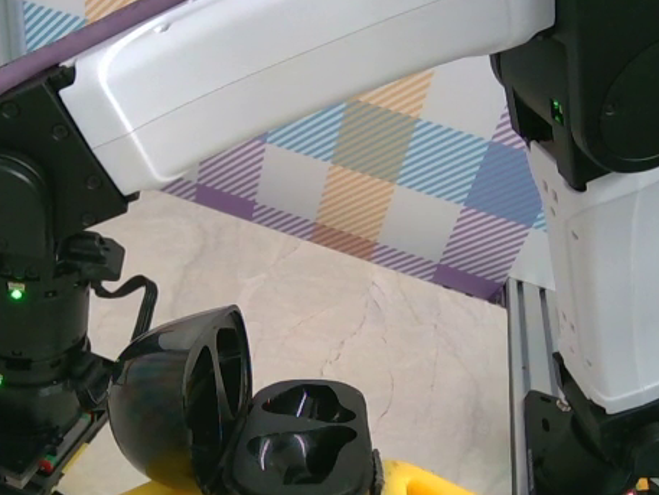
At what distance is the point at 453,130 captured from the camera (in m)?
0.68

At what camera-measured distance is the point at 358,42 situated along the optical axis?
214 millimetres

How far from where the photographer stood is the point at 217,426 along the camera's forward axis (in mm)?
79

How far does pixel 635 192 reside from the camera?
0.27 metres

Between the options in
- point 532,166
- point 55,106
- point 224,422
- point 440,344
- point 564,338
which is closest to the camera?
point 224,422

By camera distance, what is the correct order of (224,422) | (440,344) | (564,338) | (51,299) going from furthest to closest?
1. (440,344)
2. (564,338)
3. (51,299)
4. (224,422)

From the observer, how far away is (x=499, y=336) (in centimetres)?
64.0

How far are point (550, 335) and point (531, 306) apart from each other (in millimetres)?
52

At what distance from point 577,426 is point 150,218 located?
499mm

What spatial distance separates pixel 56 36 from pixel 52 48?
2.016 ft

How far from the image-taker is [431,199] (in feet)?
2.39

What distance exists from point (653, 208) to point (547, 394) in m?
0.33

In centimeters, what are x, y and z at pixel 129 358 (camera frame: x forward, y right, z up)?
(7.5, -2.7, -1.5)

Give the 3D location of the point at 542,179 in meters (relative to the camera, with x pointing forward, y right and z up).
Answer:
(0.307, 0.112, 0.035)

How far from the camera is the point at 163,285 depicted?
0.57 metres

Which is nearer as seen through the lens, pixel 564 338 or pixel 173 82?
pixel 173 82

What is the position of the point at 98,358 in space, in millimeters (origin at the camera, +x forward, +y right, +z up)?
(319, -135, -65)

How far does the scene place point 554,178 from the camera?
0.29 metres

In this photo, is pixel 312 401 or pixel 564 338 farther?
pixel 564 338

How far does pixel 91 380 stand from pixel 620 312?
0.981ft

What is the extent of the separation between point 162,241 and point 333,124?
25.5cm

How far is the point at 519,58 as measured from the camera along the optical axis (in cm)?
26.2
